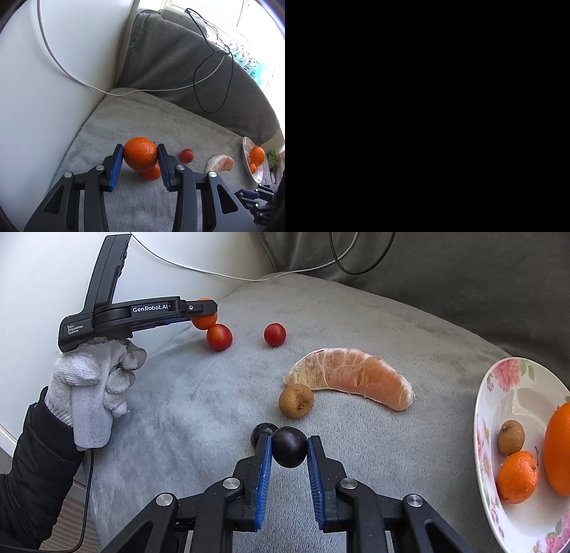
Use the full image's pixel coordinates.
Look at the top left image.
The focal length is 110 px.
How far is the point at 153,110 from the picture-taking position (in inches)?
9.44

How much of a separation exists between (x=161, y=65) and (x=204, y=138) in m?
0.200

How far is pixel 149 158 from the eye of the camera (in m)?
0.106

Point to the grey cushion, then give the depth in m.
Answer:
(142, 115), 0.220 m

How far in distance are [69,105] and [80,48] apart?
72 millimetres

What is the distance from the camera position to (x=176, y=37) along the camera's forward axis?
0.179 meters

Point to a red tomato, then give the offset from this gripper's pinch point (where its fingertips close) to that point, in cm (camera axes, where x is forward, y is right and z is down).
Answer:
[151,172], offset (-0.7, 1.4, 3.1)

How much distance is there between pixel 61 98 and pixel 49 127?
0.035 meters

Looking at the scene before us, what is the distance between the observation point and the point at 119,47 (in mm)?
206

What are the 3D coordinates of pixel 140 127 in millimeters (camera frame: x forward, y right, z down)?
(200, -1, 16)

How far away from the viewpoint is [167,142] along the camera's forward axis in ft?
0.633

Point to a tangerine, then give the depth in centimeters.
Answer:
(140, 153), 10.6 centimeters

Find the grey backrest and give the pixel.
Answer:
[178, 62]

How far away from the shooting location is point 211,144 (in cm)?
22.0

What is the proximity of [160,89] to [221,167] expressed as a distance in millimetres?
243

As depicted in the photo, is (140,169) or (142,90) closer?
(140,169)

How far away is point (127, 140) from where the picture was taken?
17.6cm

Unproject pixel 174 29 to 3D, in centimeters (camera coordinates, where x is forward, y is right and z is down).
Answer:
(16.8, 7.1, -18.7)

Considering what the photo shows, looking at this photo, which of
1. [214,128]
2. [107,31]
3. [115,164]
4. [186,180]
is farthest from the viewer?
[214,128]

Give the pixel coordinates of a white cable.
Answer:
[151, 90]

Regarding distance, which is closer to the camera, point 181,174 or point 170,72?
point 181,174

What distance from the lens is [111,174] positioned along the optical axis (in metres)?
0.072
